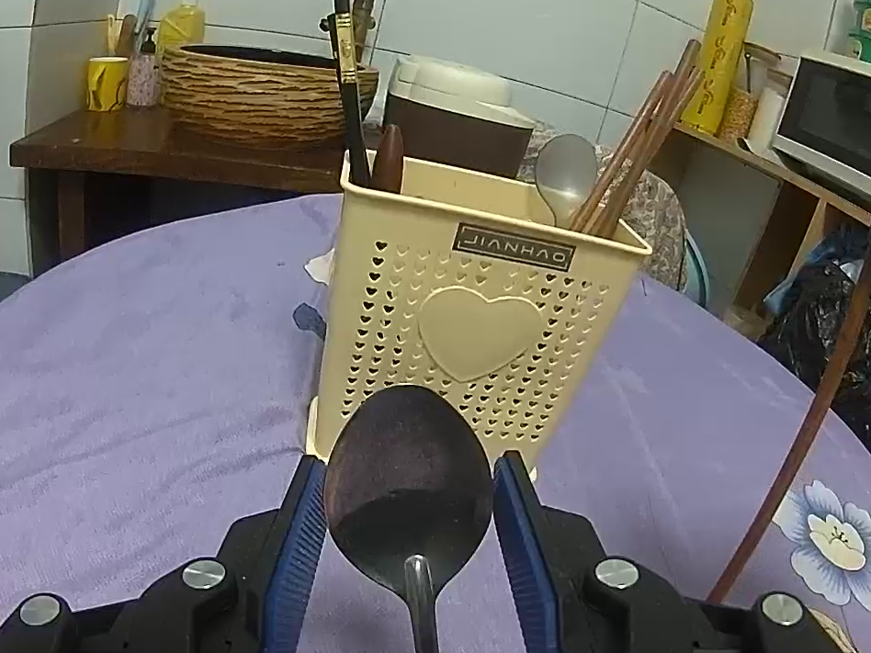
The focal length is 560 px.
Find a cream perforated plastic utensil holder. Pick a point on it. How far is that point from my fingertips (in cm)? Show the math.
Where the fingertips would meet: pixel (409, 471), depth ≈ 13.1 cm
Cream perforated plastic utensil holder: pixel (458, 290), depth ≈ 23.8 cm
Forward = object depth - fingertip depth = 23.8 - 13.1 = 10.7 cm
Right of the fingertips ≈ 2.0 cm
Down from the fingertips ≈ -4.9 cm
Total distance = √(forward² + right² + down²) = √(10.7² + 2.0² + (-4.9)²) = 11.9 cm
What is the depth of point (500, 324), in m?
0.25
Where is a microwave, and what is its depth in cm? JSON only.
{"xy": [846, 112], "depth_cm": 75.4}
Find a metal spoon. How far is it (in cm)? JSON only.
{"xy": [565, 174], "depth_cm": 27.2}
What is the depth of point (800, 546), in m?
0.29
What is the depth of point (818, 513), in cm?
32.7
